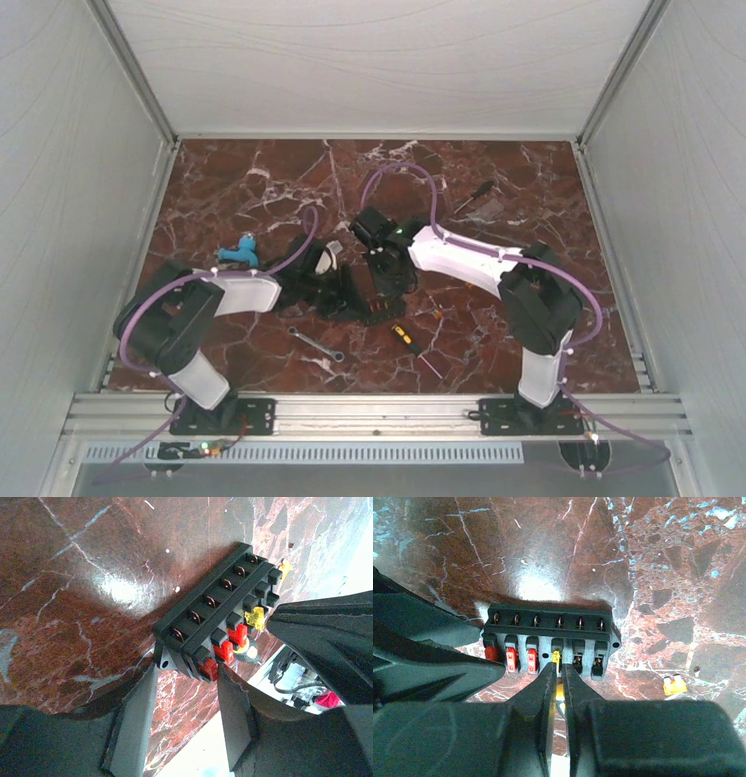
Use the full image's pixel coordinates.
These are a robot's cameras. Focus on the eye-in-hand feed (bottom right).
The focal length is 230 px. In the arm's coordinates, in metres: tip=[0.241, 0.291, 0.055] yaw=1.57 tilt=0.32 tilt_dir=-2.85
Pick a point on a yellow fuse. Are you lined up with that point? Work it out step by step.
Yellow fuse: pixel (557, 656)
Spot straight below the gripper: (554, 655)
Error right in the picture ≈ 0.002 m
Error up in the picture ≈ 0.000 m
Picture right, in the arm's axes = (cos(yaw), sin(yaw)) = (cos(1.57), sin(1.57)) = (0.001, 1.000)
Picture up, in the arm's axes = (-sin(yaw), cos(yaw)) = (-1.000, 0.001)
Move = error right · picture right + error up · picture up = 0.002 · (0.001, 1.000) + 0.000 · (-1.000, 0.001) = (0.000, 0.002) m
Goal = tip + move = (0.241, 0.291) + (0.000, 0.002) = (0.241, 0.293) m
Length of the move = √(0.000² + 0.002²) = 0.002 m
Lined up (within 0.02 m)? 0.002 < 0.02, so yes
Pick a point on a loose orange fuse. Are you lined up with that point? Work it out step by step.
Loose orange fuse: pixel (674, 685)
Spot straight below the gripper: (554, 655)
Error right in the picture ≈ 0.103 m
Error up in the picture ≈ -0.050 m
Picture right, in the arm's axes = (cos(yaw), sin(yaw)) = (cos(1.57), sin(1.57)) = (0.001, 1.000)
Picture up, in the arm's axes = (-sin(yaw), cos(yaw)) = (-1.000, 0.001)
Move = error right · picture right + error up · picture up = 0.103 · (0.001, 1.000) + (-0.050) · (-1.000, 0.001) = (0.050, 0.103) m
Goal = tip + move = (0.241, 0.291) + (0.050, 0.103) = (0.291, 0.394) m
Length of the move = √(0.050² + 0.103²) = 0.114 m
Lined up (within 0.02 m)? 0.114 ≥ 0.02, so no
